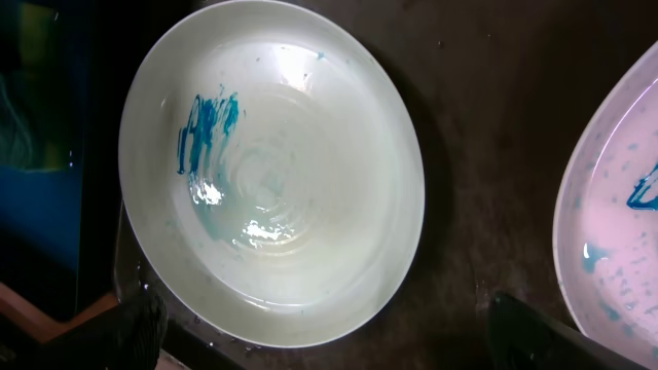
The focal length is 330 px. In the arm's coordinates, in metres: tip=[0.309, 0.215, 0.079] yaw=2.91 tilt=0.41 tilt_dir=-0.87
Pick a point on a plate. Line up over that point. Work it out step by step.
Plate: pixel (272, 183)
Spot straight below the gripper: (377, 226)
Offset right in the picture ≈ -0.061 m
Offset up in the picture ≈ 0.016 m
Picture right, in the arm's axes = (cos(yaw), sin(yaw)) = (cos(2.91), sin(2.91)) = (-0.973, 0.230)
Picture up, in the arm's axes = (-sin(yaw), cos(yaw)) = (-0.230, -0.973)
Move = offset right × picture right + offset up × picture up = -0.061 × (-0.973, 0.230) + 0.016 × (-0.230, -0.973) = (0.056, -0.030) m
New position = tip + move = (0.309, 0.215) + (0.056, -0.030) = (0.365, 0.185) m
Distance to move = √(0.056² + (-0.030)²) = 0.064 m
Lined up before moving (within 0.02 m)? 0.064 ≥ 0.02, so no
